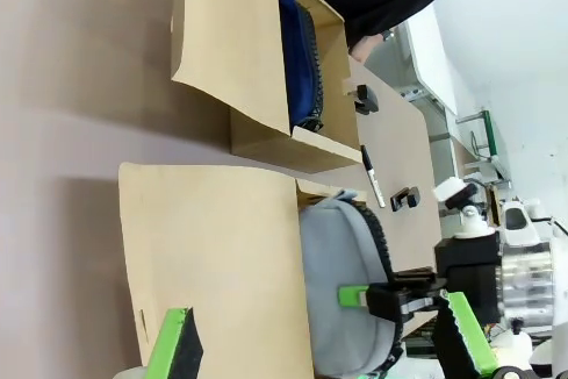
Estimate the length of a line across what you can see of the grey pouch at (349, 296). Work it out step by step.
True size: about 20.1 cm
Edges: (340, 195), (357, 374)
Apparent size = sqrt((357 - 340)^2 + (374 - 195)^2) = 180 px
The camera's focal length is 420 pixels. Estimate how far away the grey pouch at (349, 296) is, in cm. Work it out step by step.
Depth = focal length * true size / apparent size = 420 * 20.1 / 180 = 46.9 cm
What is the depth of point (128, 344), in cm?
34.4
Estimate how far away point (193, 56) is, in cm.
31.1
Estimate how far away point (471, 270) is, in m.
0.377
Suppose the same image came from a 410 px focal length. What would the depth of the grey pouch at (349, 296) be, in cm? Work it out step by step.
Depth = focal length * true size / apparent size = 410 * 20.1 / 180 = 45.8 cm
